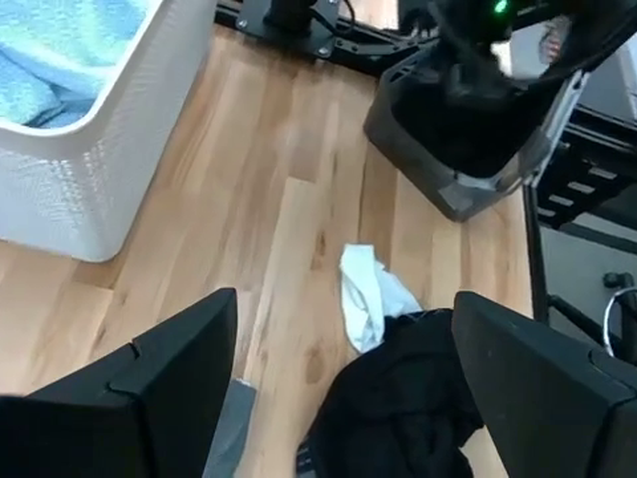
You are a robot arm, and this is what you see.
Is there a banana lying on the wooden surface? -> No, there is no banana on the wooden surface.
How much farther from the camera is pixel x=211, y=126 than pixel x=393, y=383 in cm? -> 11.8 cm
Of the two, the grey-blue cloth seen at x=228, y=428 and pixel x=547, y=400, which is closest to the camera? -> pixel x=547, y=400
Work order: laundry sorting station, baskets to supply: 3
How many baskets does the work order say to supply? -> The work order says to supply 3 baskets.
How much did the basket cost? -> I can't tell the basket's price from the photo.
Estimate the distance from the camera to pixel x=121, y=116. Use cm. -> 26.2 cm
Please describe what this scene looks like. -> A wooden tabletop is seen from above, with a white basket holding light blue fabric at the upper left. Black and white fabric lies near the dark gripper fingers at the bottom. Dark equipment, including another gripper-like device with a small green light, is at the upper right.
